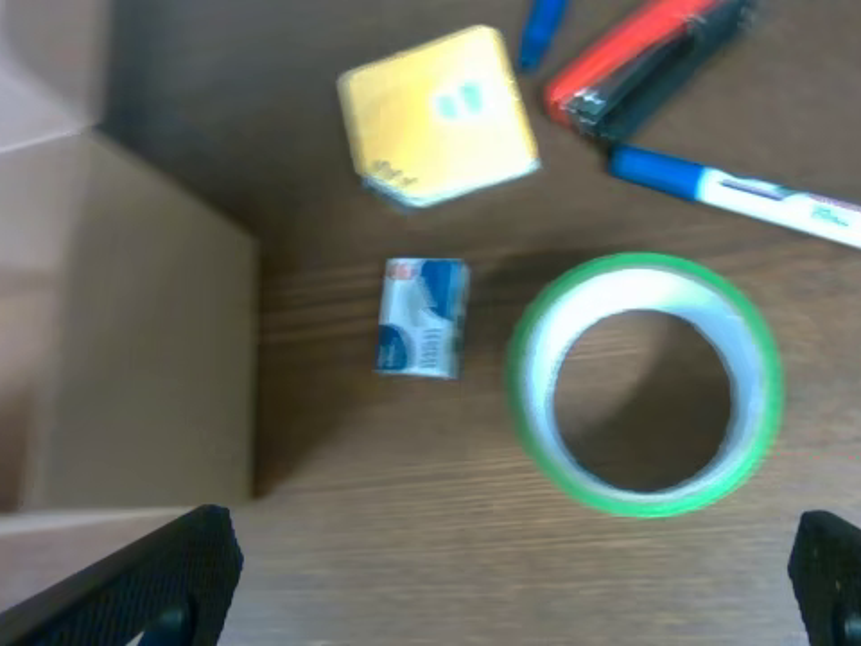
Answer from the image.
If a curtain were drawn across the photo starting from the left edge, would the tape roll be hidden before the centre is?

No.

Would someone who claims the tape roll lies left of the image centre be mistaken?

Yes.

